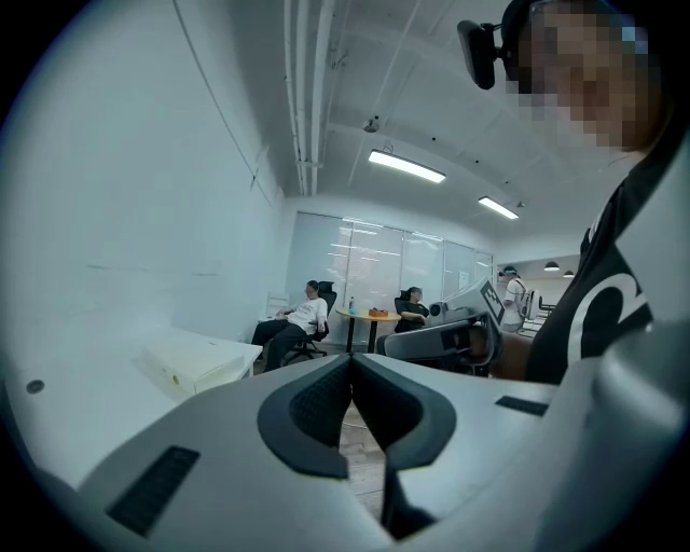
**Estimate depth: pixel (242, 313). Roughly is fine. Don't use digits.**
One hundred sixty-eight centimetres.

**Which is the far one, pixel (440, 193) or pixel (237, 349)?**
Pixel (440, 193).

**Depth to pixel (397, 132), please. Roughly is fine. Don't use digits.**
Two hundred fourteen centimetres.

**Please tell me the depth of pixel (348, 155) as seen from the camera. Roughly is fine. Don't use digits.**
Two hundred seventy-two centimetres.

